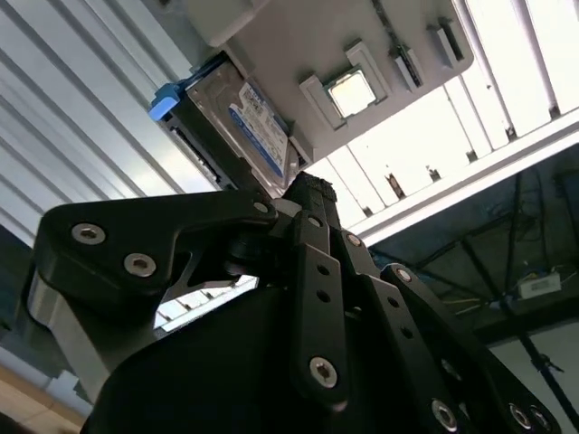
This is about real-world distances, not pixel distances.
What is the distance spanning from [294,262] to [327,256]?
0.037 feet

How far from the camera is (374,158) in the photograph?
1.210 feet

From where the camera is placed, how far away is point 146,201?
0.305ft

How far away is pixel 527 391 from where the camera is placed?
0.296 ft

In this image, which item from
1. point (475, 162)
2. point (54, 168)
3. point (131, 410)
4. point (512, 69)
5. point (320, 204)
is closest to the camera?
point (131, 410)

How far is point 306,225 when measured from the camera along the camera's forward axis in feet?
0.393

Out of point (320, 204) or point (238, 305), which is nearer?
point (238, 305)

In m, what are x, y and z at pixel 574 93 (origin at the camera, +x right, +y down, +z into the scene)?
(0.263, -0.111, 0.326)

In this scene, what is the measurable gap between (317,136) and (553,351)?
6.052ft

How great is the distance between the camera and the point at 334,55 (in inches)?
12.22

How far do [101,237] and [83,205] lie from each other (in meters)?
0.011

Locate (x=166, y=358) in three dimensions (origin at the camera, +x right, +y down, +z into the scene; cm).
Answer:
(-2.2, 2.6, 6.3)

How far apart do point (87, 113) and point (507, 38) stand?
0.397 metres

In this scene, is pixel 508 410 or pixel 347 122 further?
pixel 347 122

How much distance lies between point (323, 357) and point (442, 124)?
1.095 feet

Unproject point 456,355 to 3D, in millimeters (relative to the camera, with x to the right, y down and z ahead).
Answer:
(46, 39, 98)

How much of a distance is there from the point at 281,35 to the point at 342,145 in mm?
115

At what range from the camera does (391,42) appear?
0.993 ft

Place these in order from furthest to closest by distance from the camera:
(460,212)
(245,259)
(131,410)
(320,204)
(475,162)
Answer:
(460,212) > (475,162) > (320,204) > (245,259) > (131,410)

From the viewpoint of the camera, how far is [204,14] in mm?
177

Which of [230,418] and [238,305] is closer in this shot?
[230,418]

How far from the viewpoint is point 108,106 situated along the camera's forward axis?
352 millimetres

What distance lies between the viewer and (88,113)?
14.00 inches
